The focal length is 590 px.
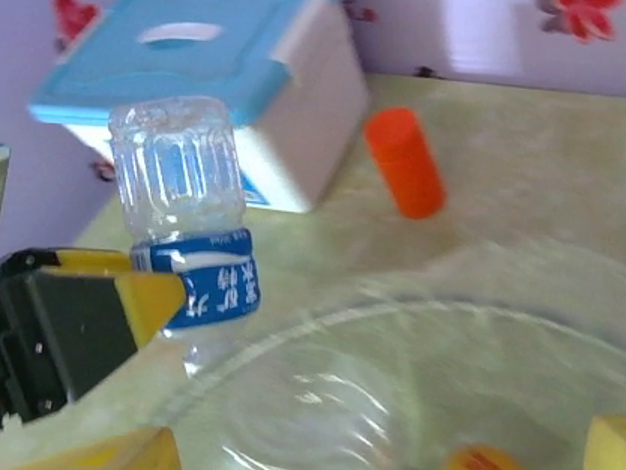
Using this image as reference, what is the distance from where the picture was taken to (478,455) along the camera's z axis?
21.0 centimetres

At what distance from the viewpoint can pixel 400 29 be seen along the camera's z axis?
0.69 metres

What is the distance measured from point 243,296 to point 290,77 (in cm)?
28.4

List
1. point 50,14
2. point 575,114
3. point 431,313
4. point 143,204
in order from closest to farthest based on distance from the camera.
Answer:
1. point 431,313
2. point 143,204
3. point 575,114
4. point 50,14

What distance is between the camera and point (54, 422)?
631mm

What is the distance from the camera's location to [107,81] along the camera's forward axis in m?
0.63

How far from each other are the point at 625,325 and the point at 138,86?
533 mm

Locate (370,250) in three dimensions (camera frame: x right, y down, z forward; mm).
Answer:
(59, 15, 594)

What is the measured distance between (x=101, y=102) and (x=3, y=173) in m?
0.34

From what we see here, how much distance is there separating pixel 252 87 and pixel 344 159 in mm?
193

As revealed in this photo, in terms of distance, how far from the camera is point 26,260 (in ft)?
1.10

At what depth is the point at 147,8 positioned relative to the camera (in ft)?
2.32

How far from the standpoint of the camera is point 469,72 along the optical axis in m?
0.69

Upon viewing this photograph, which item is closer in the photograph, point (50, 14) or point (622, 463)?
point (622, 463)

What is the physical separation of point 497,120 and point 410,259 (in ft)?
0.63

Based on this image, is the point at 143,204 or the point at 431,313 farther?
the point at 143,204

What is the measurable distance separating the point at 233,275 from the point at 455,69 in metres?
0.49

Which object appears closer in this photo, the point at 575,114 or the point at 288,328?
the point at 288,328

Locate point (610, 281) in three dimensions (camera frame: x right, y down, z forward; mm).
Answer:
(96, 15, 181)

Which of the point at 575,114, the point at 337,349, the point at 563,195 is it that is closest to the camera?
the point at 337,349

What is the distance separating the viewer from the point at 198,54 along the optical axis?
0.59 meters

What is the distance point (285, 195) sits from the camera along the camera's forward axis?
0.63 metres

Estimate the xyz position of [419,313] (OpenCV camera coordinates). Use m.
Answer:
(0.038, 0.028, 0.206)
